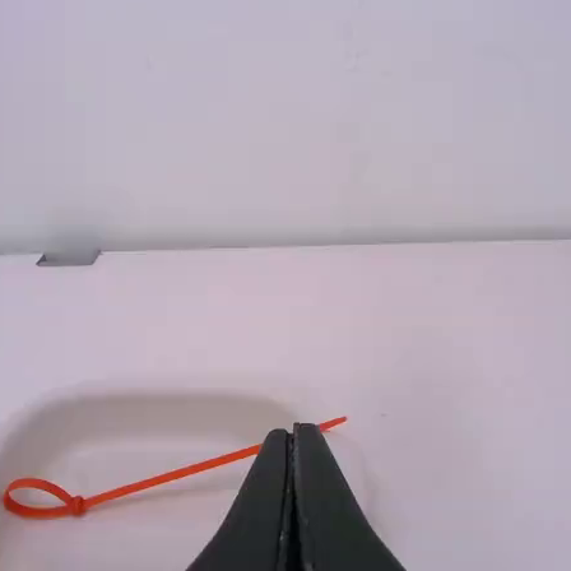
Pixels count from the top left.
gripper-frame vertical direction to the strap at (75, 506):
down
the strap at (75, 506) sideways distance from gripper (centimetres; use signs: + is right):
-13
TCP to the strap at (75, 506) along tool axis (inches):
5
